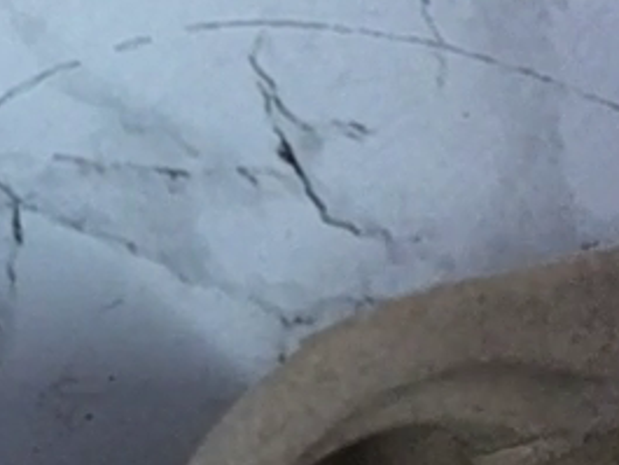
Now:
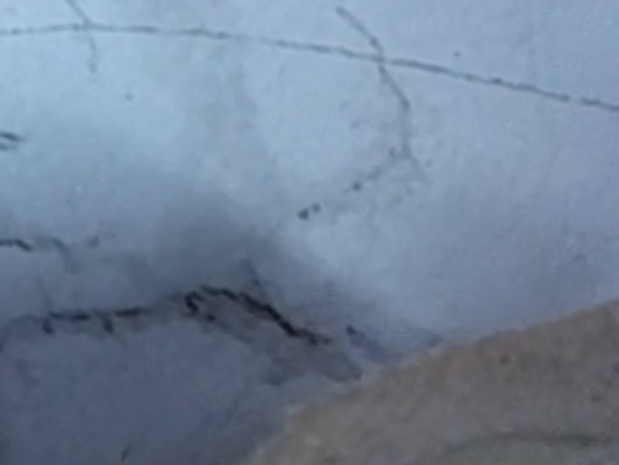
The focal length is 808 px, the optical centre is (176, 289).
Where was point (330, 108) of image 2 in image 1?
[618, 160]
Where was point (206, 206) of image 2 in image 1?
[513, 225]
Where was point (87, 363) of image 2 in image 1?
hidden
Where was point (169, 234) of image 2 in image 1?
[480, 244]
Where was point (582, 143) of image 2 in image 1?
out of view
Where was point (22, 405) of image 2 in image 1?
hidden
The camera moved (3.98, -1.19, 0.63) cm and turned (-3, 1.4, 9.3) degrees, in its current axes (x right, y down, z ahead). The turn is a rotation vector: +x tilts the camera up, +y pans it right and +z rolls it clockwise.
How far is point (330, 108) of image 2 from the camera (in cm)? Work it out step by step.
In image 1: (618, 160)
Lens distortion: too large to triangulate
Depth by eye ~ 10.3 cm
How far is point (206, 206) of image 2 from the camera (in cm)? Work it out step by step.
In image 1: (513, 225)
Lens distortion: too large to triangulate
Depth by eye ~ 10.4 cm
